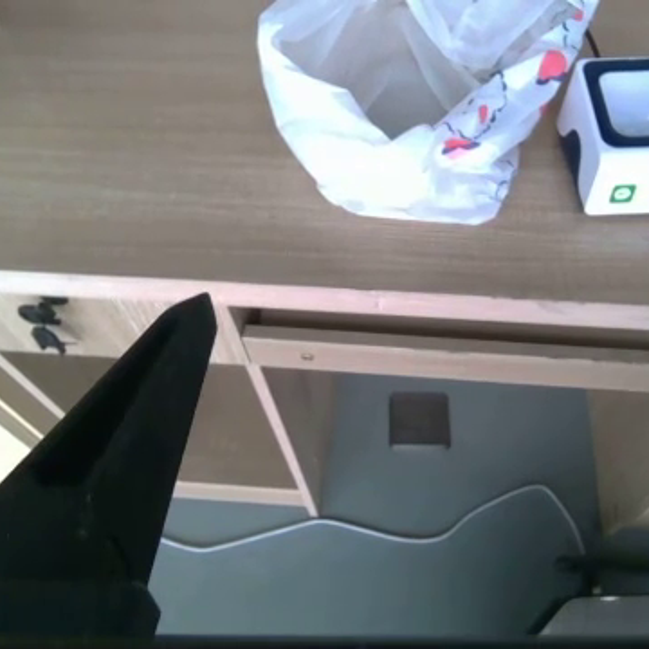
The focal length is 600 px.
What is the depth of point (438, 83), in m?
0.533
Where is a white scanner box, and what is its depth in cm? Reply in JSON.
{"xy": [642, 145], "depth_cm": 41.6}
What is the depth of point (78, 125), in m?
0.510
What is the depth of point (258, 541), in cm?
101.1
